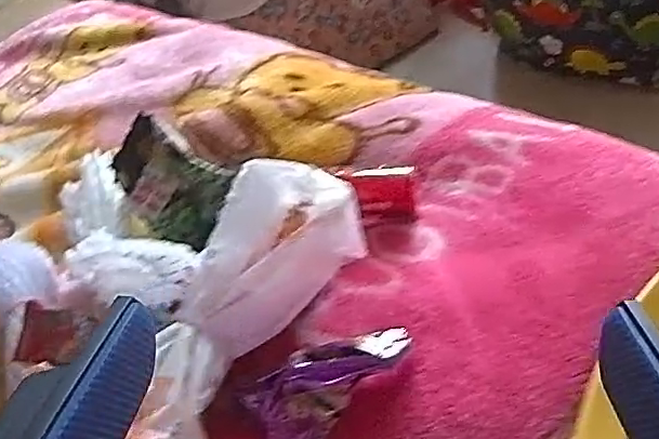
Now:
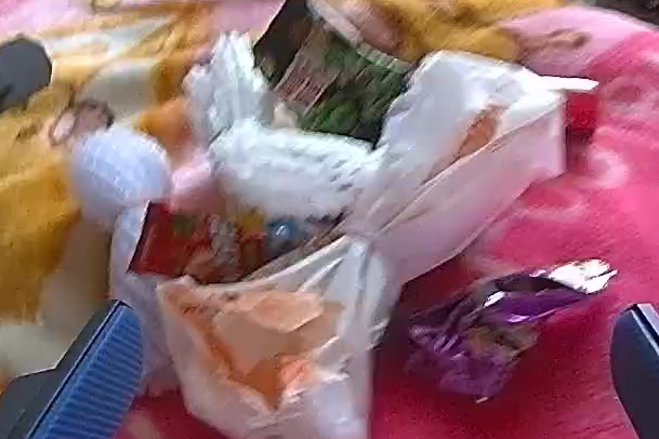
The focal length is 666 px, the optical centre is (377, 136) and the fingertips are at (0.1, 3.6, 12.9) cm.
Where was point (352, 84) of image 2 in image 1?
[191, 190]
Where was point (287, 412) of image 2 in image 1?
out of view
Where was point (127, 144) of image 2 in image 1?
[16, 252]
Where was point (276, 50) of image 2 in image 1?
[130, 164]
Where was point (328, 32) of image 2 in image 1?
[167, 147]
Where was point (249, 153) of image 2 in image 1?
[94, 259]
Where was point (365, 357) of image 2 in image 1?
[194, 421]
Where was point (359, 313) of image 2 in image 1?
[187, 385]
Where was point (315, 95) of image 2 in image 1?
[163, 202]
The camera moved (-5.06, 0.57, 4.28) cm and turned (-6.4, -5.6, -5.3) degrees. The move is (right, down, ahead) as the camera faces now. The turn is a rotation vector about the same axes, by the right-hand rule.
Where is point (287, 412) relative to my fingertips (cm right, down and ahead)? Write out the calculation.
Same point in image 1: out of view, so can't triangulate
Depth by eye ≈ 17.0 cm
Right of the camera ≈ -2.5 cm
Down from the camera ≈ 7.6 cm
Offset = (right, down, depth) − fingertips = (-2.5, 7.6, 17.0) − (0.1, 3.6, 12.9) = (-2.6, 4.0, 4.1) cm
Between the fingers? no
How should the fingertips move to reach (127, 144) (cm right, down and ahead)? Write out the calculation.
Same point in image 1: (16, 252)
Lens distortion: too large to triangulate
Depth by eye ≈ 30.4 cm
Right of the camera ≈ -12.1 cm
Down from the camera ≈ 0.4 cm
Offset = (right, down, depth) − fingertips = (-12.1, 0.4, 30.4) − (0.1, 3.6, 12.9) = (-12.2, -3.2, 17.5) cm
Between the fingers? no
